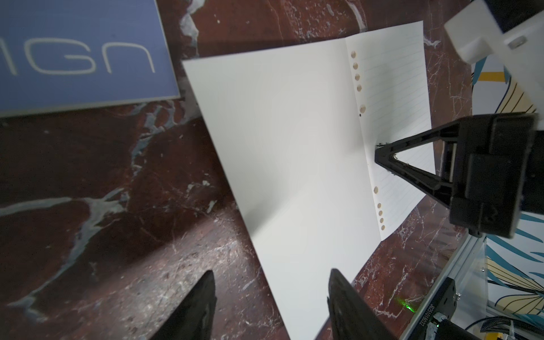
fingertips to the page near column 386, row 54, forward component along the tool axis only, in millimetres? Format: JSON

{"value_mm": 175}

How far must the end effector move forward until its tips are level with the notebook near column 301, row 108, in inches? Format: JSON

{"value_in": 3.8}

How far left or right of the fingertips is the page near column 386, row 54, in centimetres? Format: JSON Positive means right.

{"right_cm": 12.5}

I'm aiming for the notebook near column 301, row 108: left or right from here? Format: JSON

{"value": "right"}

